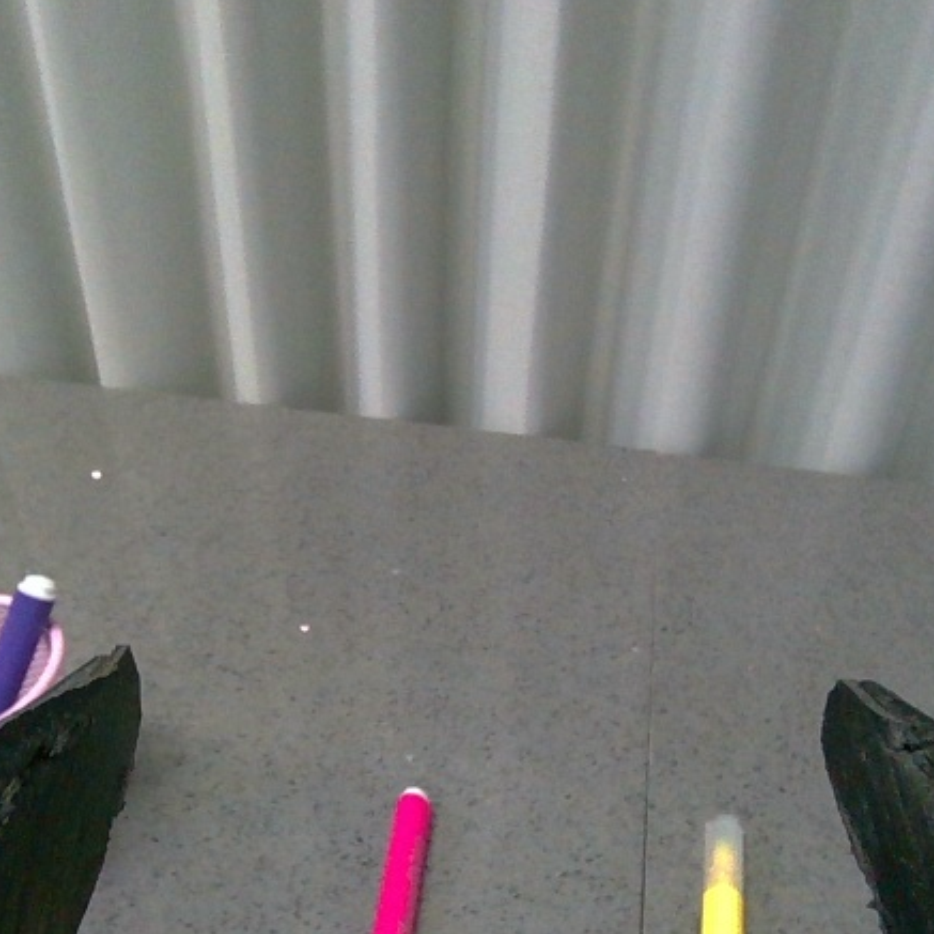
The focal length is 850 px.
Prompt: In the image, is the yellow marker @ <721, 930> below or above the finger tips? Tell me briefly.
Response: In the image, the yellow marker @ <721, 930> is below the finger tips.

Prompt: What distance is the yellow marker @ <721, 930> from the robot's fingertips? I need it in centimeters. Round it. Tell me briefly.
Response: Around 28 cm, I'd say.

